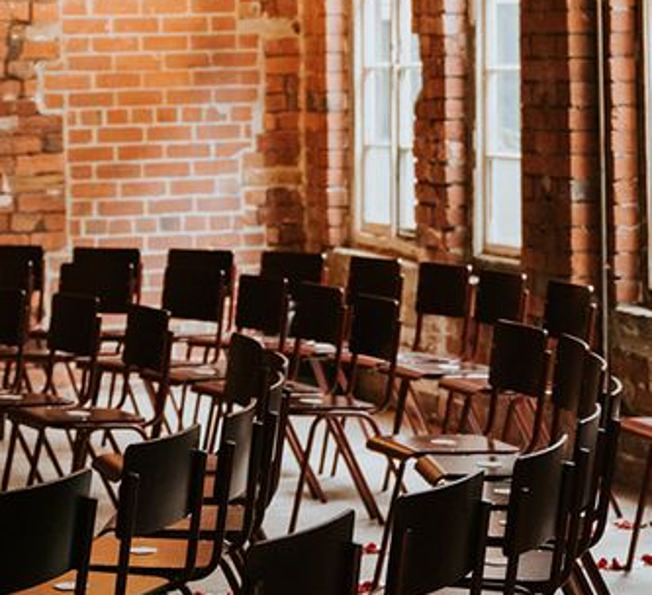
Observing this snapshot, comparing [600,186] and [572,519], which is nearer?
[572,519]

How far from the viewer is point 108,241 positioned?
12.9 m

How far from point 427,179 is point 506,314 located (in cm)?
206

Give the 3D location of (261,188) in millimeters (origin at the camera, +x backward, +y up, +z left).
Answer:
(-13230, 631, 374)

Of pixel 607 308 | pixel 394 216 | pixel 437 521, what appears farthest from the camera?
pixel 394 216

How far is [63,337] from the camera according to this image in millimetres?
9373

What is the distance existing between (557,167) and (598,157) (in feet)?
0.66

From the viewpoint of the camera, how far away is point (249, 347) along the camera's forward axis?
8.01 meters

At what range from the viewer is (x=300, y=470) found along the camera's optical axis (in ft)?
31.9

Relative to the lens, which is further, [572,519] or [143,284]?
[143,284]

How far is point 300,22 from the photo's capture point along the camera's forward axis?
13.1m

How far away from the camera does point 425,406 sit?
38.7 feet

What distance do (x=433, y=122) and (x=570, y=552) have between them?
600 centimetres

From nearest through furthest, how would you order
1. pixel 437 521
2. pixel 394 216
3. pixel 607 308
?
pixel 437 521
pixel 607 308
pixel 394 216

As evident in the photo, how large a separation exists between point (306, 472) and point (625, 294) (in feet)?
5.56

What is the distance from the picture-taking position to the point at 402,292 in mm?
10970

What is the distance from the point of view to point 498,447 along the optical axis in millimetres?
7944

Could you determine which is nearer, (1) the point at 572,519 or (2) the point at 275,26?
(1) the point at 572,519

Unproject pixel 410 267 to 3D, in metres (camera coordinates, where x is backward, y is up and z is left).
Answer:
(-12.06, 0.16, -0.45)

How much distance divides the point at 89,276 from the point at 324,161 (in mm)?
2130

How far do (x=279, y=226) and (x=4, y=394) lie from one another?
385 cm

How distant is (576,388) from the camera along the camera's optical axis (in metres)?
7.92

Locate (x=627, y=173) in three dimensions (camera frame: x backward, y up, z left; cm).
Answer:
(-993, 55, -133)
